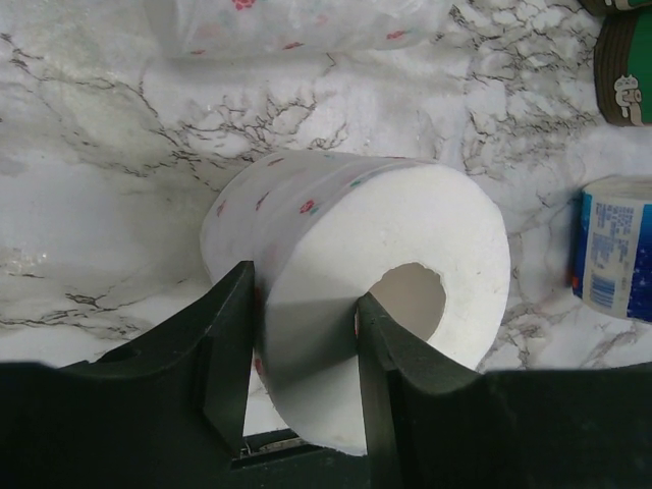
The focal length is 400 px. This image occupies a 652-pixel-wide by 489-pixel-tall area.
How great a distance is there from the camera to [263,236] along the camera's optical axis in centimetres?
14.6

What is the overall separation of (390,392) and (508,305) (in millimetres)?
348

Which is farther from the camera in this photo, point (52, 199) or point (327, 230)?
point (52, 199)

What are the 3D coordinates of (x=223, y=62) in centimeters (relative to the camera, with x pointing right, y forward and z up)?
(-5.6, 21.0, 9.9)

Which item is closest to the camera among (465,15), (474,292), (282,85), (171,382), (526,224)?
(171,382)

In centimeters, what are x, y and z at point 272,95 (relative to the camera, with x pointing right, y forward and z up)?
(-3.2, 22.6, 8.8)

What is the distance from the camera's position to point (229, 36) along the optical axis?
0.146 metres

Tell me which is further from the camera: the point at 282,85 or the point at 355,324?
the point at 282,85

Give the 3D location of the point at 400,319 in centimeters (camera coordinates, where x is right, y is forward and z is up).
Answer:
(2.9, 16.2, -2.8)

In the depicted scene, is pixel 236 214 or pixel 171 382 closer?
pixel 171 382

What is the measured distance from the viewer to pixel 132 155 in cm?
20.1

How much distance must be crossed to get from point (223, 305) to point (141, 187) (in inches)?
5.33

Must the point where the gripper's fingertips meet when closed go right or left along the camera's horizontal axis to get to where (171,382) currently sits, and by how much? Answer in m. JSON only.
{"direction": "left", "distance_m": 0.018}

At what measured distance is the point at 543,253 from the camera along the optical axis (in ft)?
1.251

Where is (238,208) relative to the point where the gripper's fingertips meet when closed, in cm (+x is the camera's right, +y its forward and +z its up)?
(-3.6, 3.9, 3.8)

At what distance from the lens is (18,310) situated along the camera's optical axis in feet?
0.639

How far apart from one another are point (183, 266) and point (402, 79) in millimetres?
183

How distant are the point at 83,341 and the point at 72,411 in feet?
0.673

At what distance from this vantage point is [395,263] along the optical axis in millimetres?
137

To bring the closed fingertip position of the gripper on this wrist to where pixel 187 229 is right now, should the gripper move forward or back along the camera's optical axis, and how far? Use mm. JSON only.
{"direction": "forward", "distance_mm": 74}

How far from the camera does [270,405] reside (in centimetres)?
27.8

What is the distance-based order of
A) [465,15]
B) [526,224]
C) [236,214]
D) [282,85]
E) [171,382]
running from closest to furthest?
[171,382], [236,214], [282,85], [465,15], [526,224]

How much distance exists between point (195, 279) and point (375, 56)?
176 millimetres

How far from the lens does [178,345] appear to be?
0.079 meters

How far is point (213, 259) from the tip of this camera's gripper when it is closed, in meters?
0.078

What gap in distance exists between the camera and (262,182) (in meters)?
0.187
